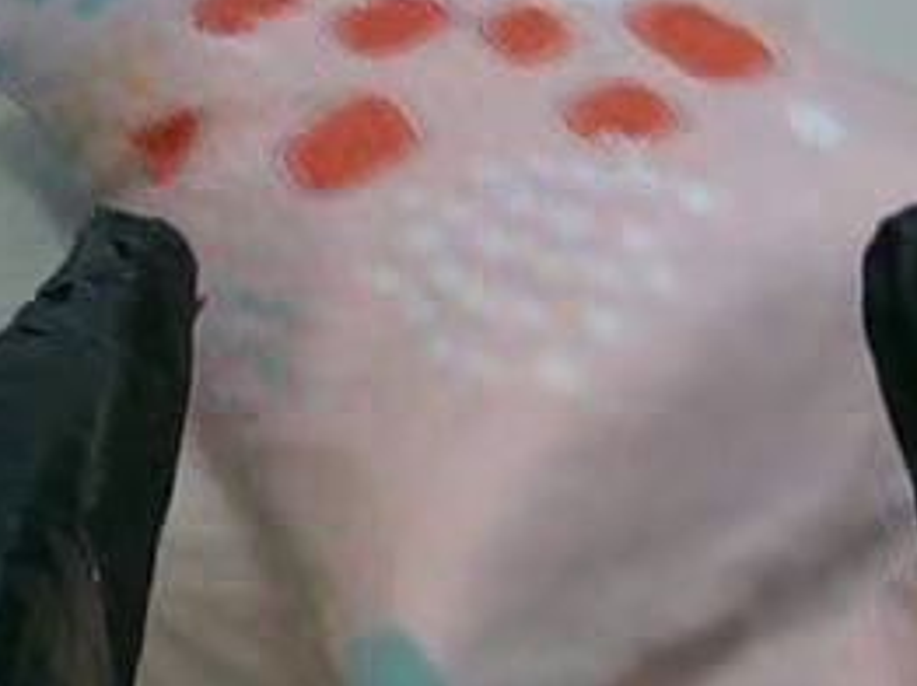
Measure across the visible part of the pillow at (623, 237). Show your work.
Actual size: about 32.0 cm
Opposite edges: (227, 463), (893, 85)
Size in pixels = sqrt((893 - 227)^2 + (463 - 85)^2) = 766 px
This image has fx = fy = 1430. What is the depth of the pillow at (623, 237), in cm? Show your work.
Distance from the camera = focal length * actual size / size in pixels = 1430 * 32.0 / 766 = 59.7 cm
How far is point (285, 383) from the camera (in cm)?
57.3
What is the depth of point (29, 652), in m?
0.069
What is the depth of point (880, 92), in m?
0.591
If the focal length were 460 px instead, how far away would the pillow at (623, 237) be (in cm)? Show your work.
Distance from the camera = focal length * actual size / size in pixels = 460 * 32.0 / 766 = 19.2 cm
